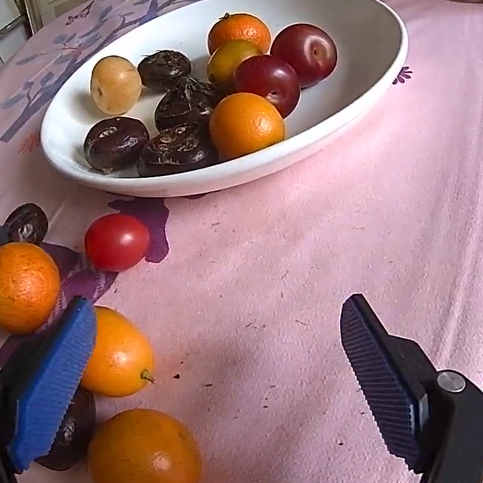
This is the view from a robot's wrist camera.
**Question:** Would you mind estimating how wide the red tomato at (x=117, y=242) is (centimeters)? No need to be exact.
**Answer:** around 3 centimeters

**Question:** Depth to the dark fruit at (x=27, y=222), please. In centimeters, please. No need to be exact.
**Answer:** around 22 centimeters

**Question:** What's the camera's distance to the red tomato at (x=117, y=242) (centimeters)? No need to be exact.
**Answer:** around 18 centimeters

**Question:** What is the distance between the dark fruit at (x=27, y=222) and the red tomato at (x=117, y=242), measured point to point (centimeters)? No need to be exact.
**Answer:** around 7 centimeters

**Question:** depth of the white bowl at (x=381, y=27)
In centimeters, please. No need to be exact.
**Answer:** around 24 centimeters

